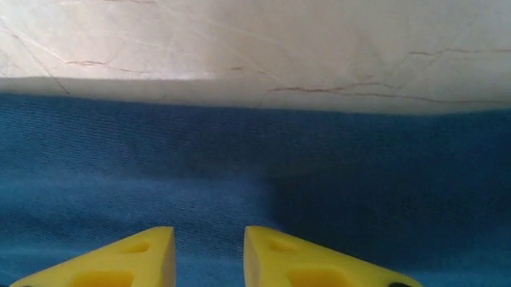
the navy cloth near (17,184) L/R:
left
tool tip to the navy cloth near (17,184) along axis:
33 millimeters
